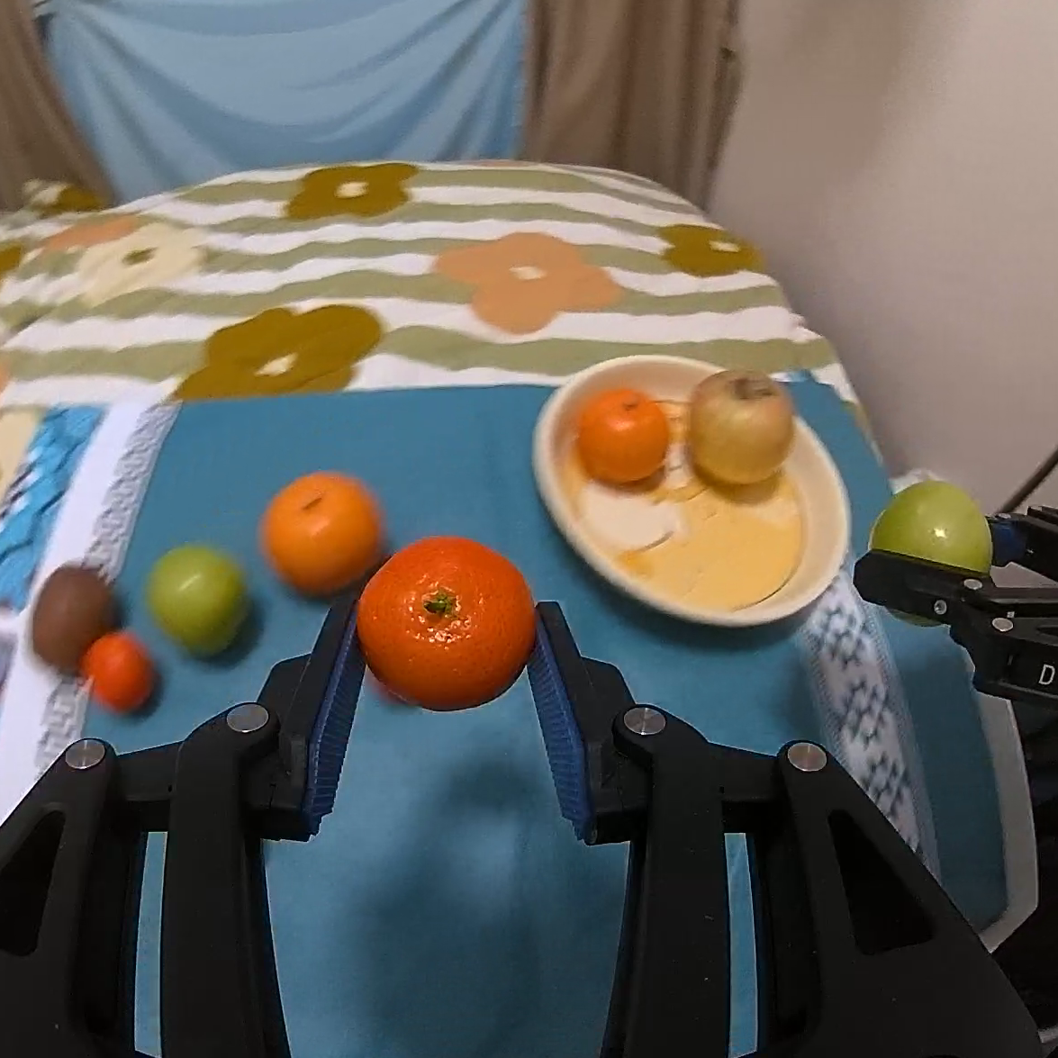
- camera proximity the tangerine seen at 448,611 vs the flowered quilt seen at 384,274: tangerine
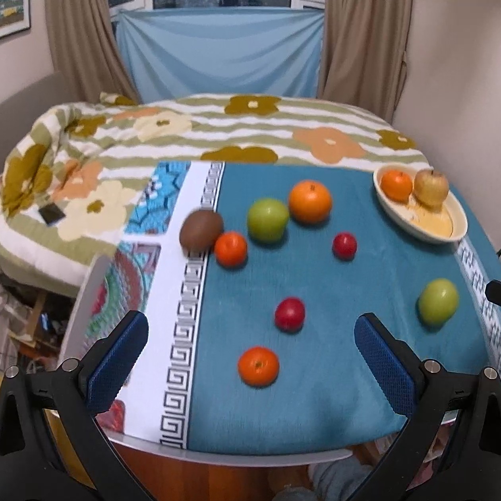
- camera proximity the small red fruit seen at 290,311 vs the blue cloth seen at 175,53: small red fruit
